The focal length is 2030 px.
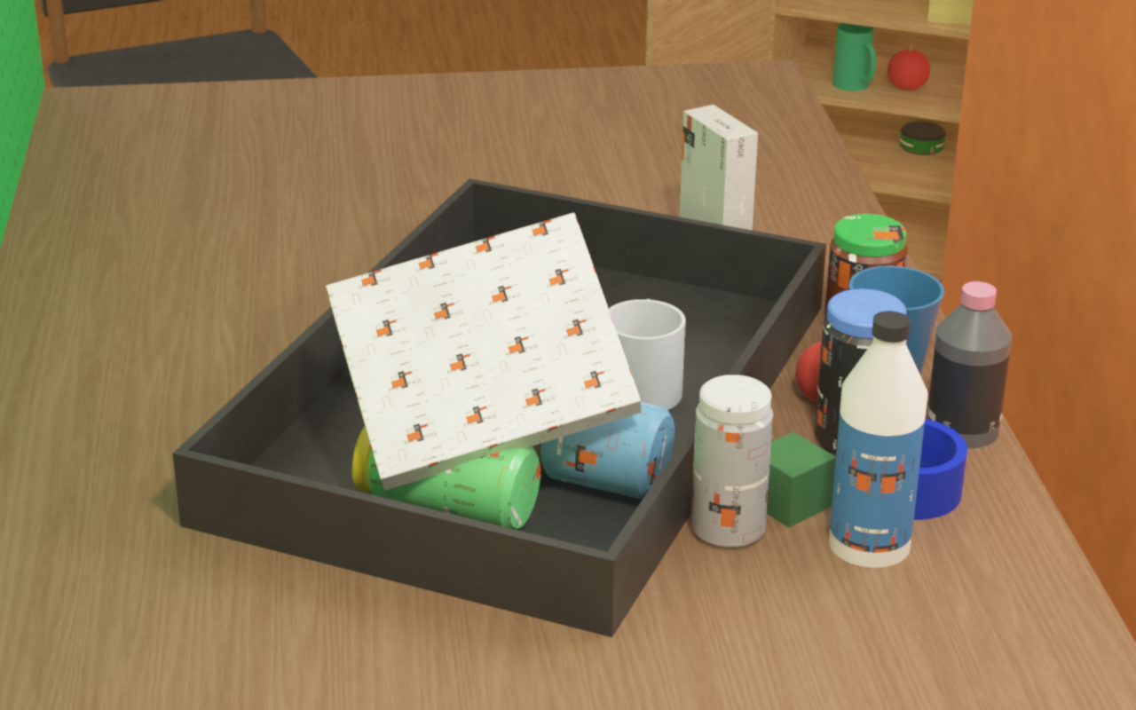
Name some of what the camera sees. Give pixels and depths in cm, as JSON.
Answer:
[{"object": "box", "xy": [482, 351], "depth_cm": 173.7}]

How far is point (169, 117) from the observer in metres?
2.527

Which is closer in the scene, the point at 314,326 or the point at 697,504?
the point at 697,504

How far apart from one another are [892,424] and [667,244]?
21.41 inches

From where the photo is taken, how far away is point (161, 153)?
2.431m

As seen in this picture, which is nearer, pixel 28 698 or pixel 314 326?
pixel 28 698

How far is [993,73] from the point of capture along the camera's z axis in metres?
2.645

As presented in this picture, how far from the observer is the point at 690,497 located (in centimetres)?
176.7

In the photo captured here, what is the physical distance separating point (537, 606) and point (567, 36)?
3.649m

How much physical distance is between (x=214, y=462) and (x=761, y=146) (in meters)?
0.987

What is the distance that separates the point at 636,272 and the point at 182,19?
3344 mm

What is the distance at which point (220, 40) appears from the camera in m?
3.842

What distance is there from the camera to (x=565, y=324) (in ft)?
5.721

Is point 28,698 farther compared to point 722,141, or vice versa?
point 722,141

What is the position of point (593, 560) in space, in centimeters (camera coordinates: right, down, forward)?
(2.0, 16.1, 159.5)

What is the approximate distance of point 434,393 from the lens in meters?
1.722

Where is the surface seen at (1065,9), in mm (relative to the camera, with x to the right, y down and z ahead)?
(581, -404, 2374)

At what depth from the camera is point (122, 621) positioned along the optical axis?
5.373 feet
